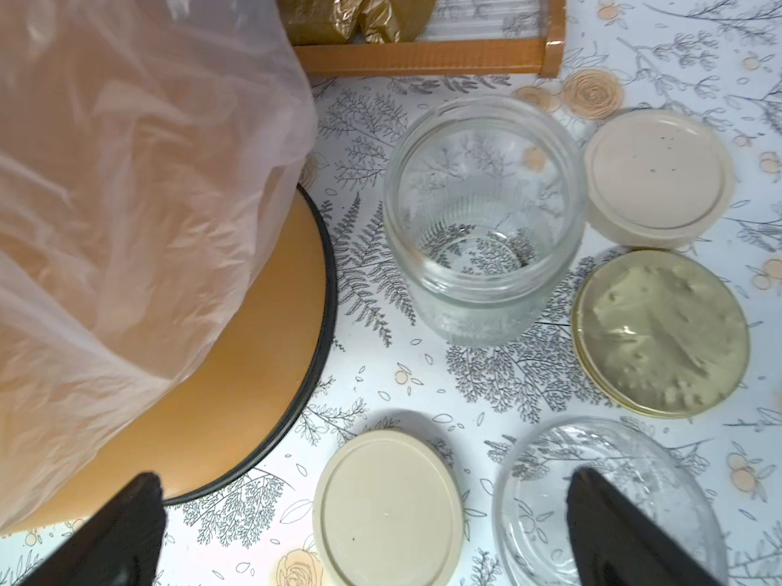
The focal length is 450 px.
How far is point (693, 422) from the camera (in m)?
0.234
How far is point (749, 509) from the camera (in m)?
0.217
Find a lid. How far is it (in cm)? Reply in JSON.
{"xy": [387, 499], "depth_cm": 23.8}
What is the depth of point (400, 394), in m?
0.267
